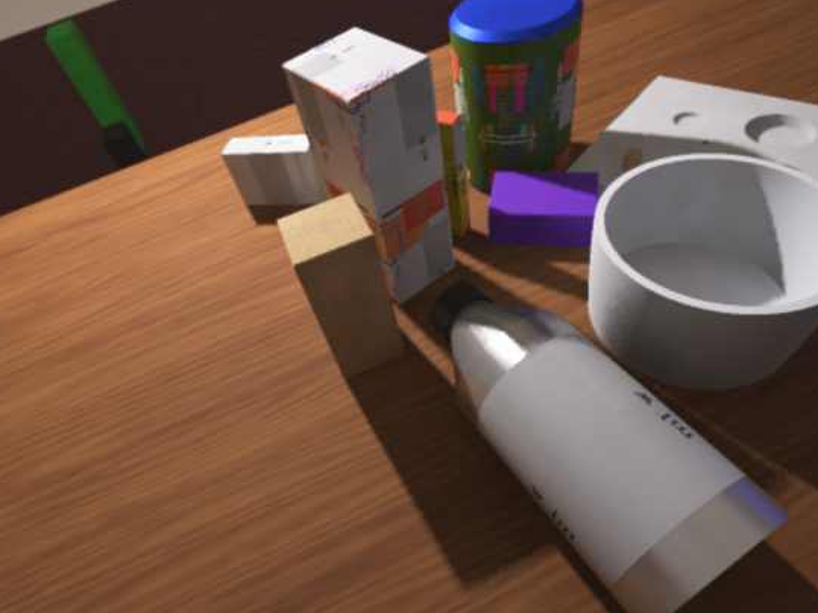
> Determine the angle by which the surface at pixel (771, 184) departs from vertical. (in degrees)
1°
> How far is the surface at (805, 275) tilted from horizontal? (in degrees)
86°
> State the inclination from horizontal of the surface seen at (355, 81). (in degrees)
0°
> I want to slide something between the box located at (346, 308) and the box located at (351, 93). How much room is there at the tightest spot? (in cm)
0.9 cm
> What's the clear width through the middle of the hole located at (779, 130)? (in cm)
3.8 cm
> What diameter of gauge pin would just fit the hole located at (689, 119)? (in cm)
2.0 cm
